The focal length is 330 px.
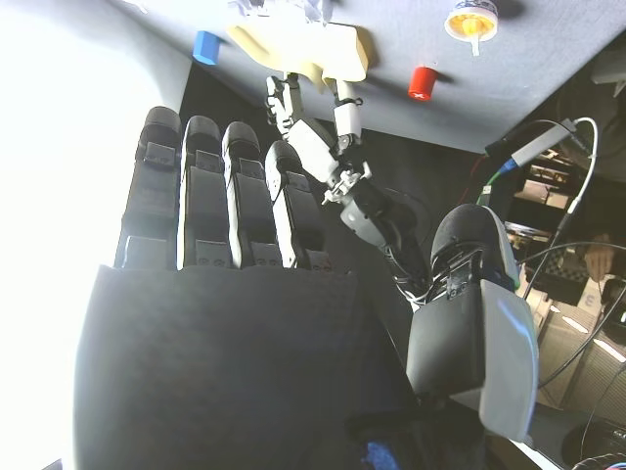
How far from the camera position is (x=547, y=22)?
0.265 m

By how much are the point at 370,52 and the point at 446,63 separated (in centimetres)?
9.3

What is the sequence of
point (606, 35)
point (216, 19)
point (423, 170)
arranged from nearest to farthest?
point (606, 35)
point (216, 19)
point (423, 170)

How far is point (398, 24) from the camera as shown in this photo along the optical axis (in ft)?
1.069

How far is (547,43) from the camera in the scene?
0.966 feet

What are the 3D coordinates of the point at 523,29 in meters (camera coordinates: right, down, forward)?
(0.180, -0.205, 0.283)

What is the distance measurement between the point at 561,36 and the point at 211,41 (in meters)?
0.428

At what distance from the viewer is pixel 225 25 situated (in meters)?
0.422

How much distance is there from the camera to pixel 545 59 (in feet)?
1.047

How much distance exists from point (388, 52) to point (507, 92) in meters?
0.164

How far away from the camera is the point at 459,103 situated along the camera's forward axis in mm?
486

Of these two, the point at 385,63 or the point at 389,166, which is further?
the point at 389,166

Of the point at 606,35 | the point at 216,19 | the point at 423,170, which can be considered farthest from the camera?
the point at 423,170

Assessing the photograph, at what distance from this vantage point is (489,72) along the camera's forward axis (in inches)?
14.79

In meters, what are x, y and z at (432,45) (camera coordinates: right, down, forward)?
(0.119, -0.231, 0.348)

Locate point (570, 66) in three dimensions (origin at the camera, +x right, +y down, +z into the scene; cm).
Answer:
(25.0, -19.4, 31.8)

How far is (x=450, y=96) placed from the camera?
46.8 centimetres

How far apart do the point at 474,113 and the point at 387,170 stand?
1.150 feet

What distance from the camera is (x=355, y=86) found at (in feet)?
1.705

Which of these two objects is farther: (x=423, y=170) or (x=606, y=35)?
(x=423, y=170)

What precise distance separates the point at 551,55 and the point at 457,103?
0.182 m

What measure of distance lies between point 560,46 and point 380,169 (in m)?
0.564

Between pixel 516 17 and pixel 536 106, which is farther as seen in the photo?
pixel 536 106
